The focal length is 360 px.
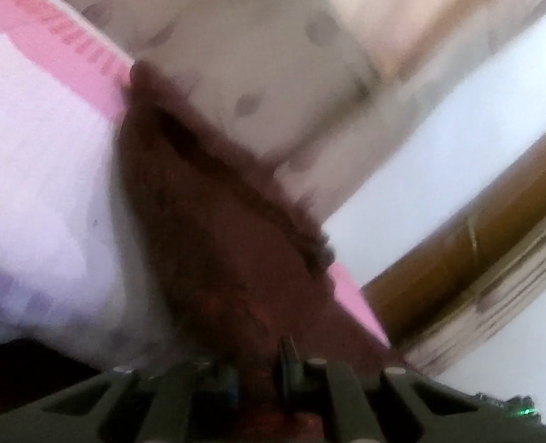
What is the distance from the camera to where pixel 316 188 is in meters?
0.939

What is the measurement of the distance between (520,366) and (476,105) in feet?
4.869

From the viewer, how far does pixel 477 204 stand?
3.982 ft

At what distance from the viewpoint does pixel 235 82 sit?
72.7 cm

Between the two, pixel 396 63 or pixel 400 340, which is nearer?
pixel 396 63

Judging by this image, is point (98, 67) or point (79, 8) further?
point (79, 8)

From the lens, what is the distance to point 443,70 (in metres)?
0.795

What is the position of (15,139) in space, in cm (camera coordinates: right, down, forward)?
(-16.7, -5.9, 18.5)

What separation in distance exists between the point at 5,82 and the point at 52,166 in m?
0.100

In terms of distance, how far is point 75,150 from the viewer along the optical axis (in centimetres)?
24.4

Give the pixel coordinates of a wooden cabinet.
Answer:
(505,209)

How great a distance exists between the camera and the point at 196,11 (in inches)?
23.86

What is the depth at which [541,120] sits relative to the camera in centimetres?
106.9

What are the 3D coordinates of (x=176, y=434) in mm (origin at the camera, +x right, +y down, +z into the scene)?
(-19, 41, 58)

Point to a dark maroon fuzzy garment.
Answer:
(217,228)

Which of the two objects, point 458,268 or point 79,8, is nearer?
point 79,8

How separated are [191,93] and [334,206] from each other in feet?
1.653

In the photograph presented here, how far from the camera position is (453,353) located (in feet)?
5.081

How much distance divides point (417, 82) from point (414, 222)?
52.3cm
